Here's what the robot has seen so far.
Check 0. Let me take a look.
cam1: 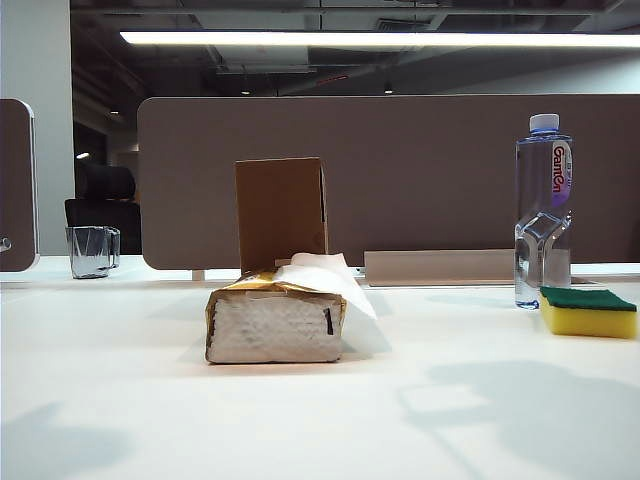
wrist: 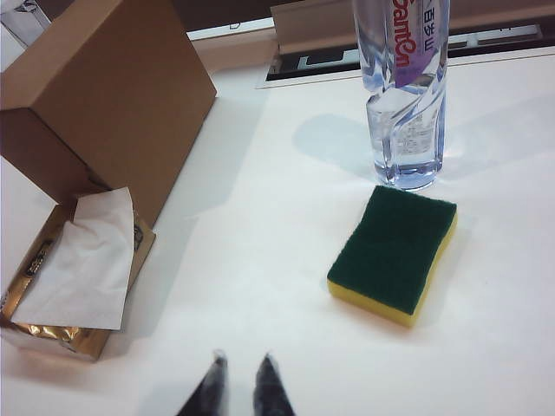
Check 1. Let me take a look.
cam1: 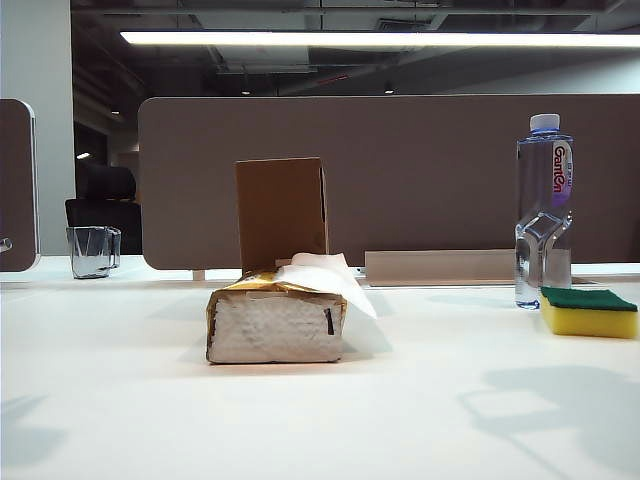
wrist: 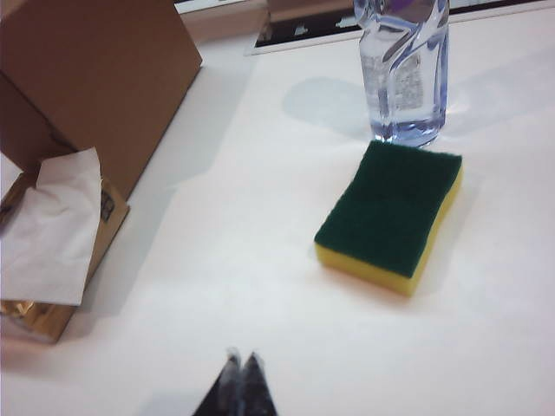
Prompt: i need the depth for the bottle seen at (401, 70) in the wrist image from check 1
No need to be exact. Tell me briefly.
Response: Approximately 28 cm.

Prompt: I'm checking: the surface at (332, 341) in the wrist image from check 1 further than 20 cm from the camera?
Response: Yes.

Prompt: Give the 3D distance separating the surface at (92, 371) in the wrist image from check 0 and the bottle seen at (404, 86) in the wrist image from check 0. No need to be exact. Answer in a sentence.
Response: They're about 35 cm apart.

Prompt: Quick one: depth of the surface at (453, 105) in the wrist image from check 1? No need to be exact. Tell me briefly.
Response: Estimated at 35 cm.

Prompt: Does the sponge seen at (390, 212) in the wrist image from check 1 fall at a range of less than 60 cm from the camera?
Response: Yes.

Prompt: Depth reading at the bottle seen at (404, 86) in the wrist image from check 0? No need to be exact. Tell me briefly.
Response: Estimated at 28 cm.

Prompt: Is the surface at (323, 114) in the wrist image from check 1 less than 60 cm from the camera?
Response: Yes.

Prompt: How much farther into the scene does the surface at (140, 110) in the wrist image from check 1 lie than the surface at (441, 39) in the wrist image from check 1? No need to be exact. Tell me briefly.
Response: Close to 14 cm.

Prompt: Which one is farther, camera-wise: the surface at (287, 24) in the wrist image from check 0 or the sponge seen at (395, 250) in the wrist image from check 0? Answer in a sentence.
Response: The surface at (287, 24) in the wrist image from check 0 is deeper.

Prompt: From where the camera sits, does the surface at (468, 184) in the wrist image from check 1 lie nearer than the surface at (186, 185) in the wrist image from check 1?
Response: Yes.

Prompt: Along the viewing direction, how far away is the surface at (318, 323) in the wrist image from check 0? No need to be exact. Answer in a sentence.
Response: It's 32 cm away.

